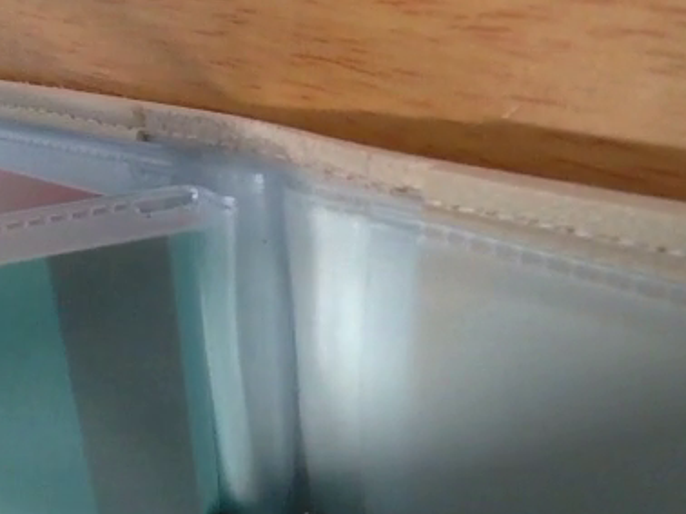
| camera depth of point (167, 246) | 7.2 cm |
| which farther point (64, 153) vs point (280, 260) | point (64, 153) |
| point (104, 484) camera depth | 7.9 cm |
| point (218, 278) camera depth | 7.4 cm |
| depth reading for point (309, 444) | 7.8 cm |
